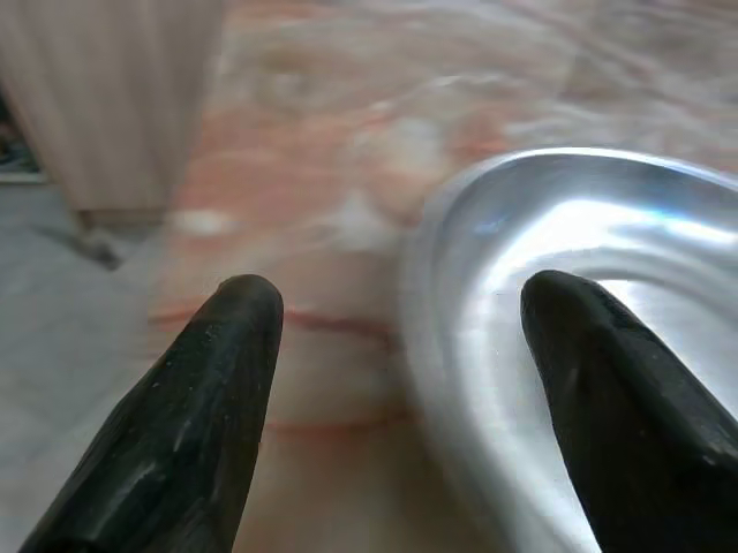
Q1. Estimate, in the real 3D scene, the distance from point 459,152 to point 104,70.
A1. Approx. 904mm

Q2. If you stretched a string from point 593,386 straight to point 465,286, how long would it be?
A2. Approx. 88mm

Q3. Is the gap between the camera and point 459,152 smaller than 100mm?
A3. No

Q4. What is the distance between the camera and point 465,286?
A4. Approx. 160mm

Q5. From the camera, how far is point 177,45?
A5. Approx. 854mm

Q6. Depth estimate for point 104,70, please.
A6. Approx. 871mm

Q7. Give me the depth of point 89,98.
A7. Approx. 902mm

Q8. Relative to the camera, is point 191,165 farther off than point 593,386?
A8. Yes

